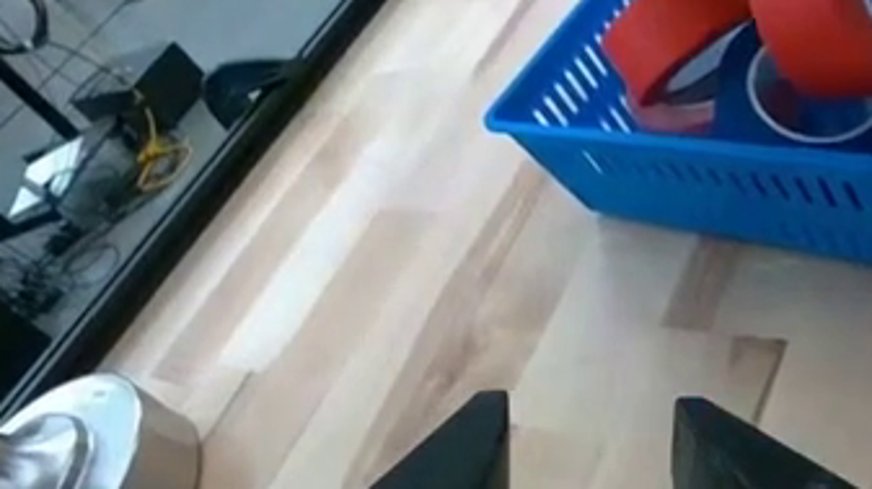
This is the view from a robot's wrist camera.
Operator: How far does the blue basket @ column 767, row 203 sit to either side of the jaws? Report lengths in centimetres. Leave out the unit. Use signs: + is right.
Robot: +6.3
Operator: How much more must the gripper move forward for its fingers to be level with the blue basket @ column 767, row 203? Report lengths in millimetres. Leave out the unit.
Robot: 142
